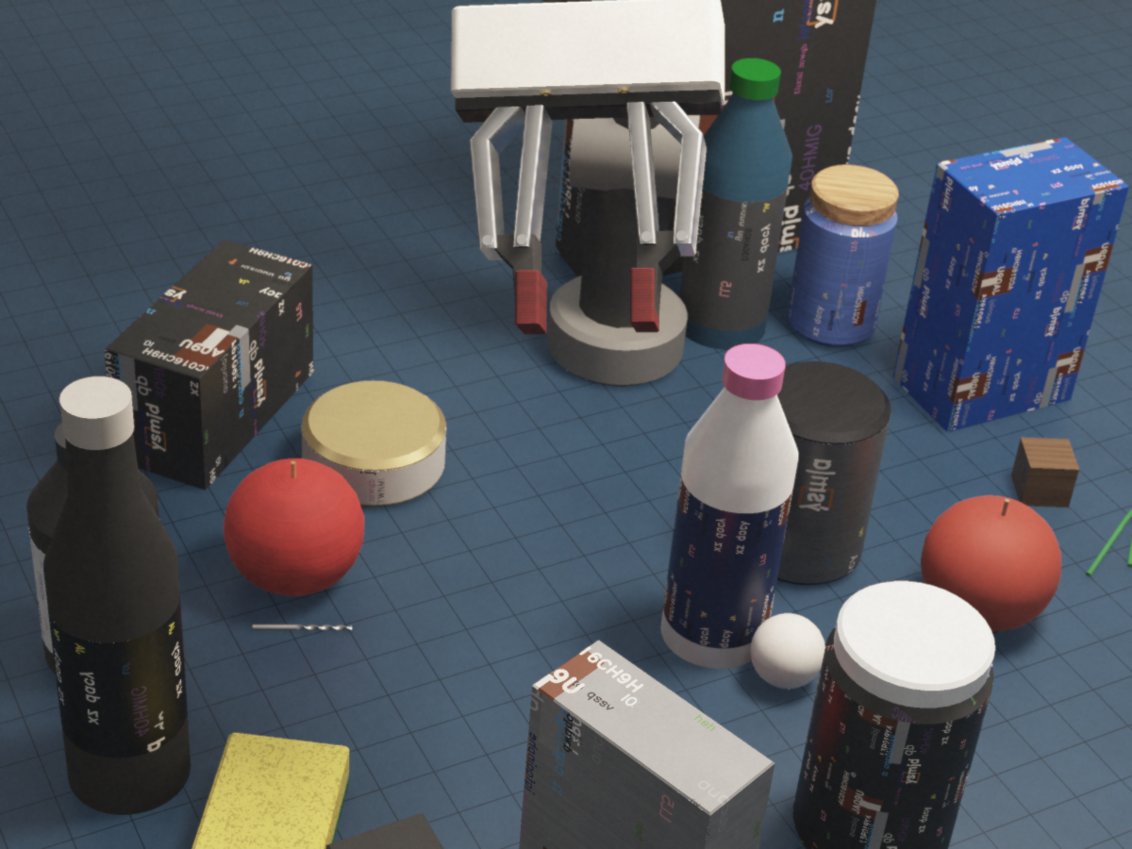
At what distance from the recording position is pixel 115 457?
866 mm

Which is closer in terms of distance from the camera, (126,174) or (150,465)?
(150,465)

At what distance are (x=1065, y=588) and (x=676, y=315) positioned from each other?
0.304 metres

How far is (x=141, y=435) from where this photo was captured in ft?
3.840

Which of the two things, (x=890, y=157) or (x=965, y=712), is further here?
(x=890, y=157)

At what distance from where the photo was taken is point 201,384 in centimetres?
113.0

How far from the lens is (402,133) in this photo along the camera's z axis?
1528 millimetres

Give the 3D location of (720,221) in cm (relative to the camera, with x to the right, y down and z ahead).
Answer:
(9.8, -12.9, 127.1)

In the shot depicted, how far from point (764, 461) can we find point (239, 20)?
2.719 feet

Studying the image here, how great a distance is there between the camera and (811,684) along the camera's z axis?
1.082 m

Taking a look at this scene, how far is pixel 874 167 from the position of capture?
153.7 centimetres

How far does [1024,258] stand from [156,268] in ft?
1.882

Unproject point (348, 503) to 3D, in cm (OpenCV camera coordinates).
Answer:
(-11.8, 4.3, 108.5)

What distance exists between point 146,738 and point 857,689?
0.334 meters

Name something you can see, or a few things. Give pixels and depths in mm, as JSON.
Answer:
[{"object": "box", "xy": [1007, 281], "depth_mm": 1211}, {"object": "bottle", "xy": [730, 515], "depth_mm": 1022}]

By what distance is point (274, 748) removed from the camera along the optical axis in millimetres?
982

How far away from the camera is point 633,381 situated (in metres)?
1.281

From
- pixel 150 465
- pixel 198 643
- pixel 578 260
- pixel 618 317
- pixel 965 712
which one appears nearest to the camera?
pixel 965 712
